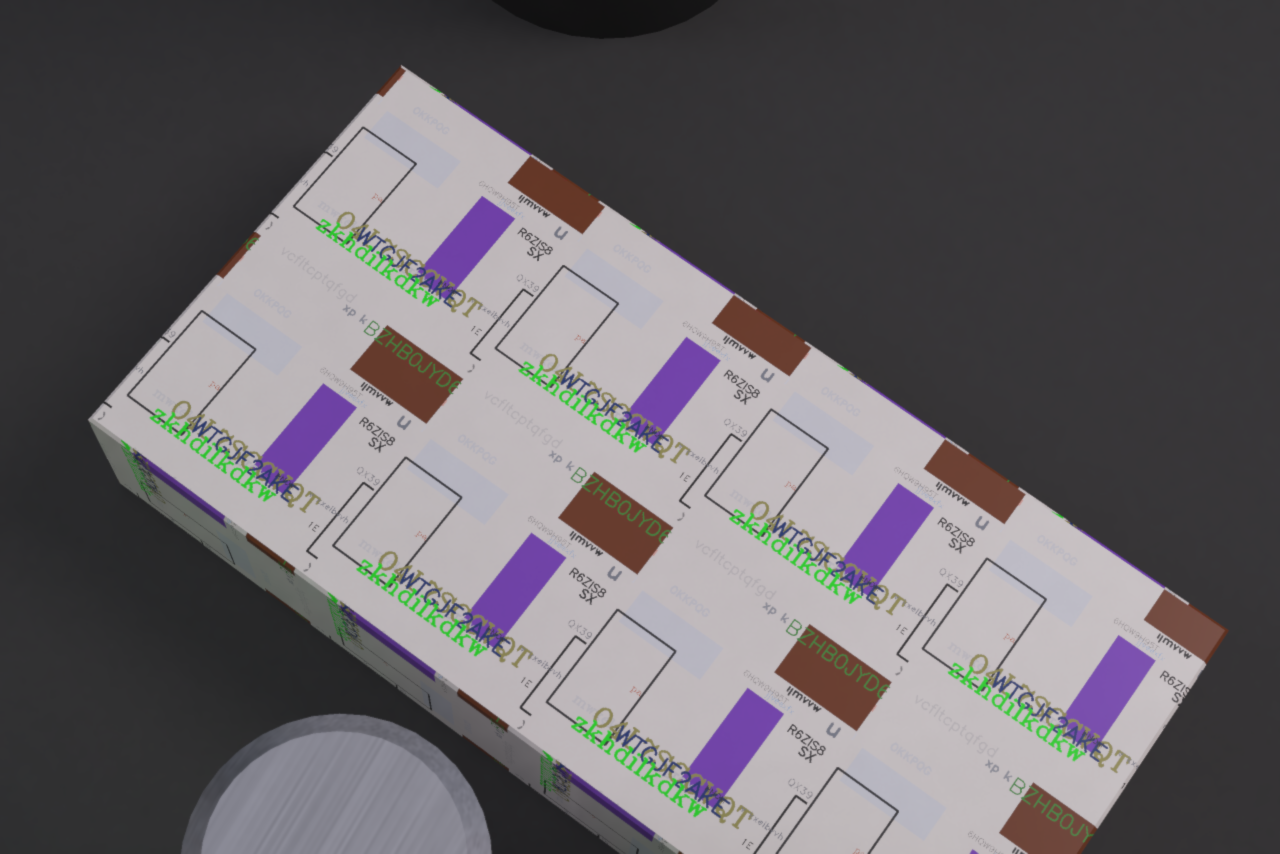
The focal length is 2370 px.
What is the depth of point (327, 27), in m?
0.607
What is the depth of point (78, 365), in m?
0.572
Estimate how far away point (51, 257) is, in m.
0.582
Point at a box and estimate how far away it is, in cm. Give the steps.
Position in the image: (637, 522)
Edge pixels: (498, 762), (792, 332)
Apparent size = sqrt((792 - 498)**2 + (762 - 332)**2) = 521 px
Real size ~ 11.7 cm
Depth = focal length * real size / apparent size = 2370 * 11.7 / 521 = 53.2 cm
